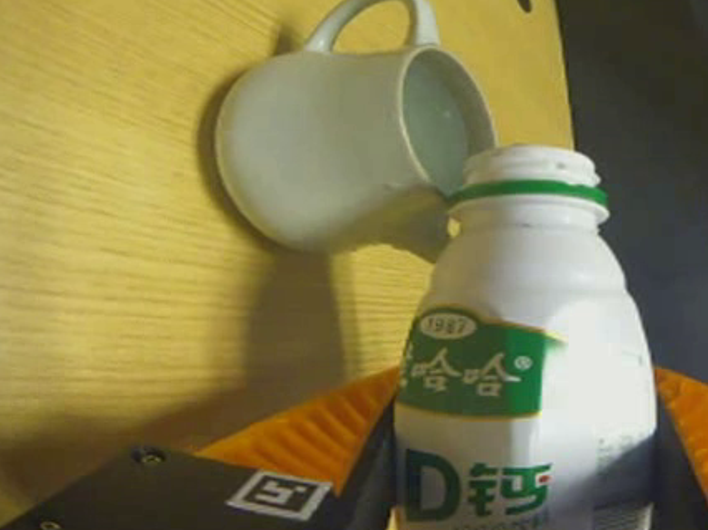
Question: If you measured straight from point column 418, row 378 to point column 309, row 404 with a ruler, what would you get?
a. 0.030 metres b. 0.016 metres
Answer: a

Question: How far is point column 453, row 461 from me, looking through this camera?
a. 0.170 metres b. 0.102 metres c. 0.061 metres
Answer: b

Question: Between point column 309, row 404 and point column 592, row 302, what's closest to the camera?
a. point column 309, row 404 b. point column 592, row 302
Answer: b

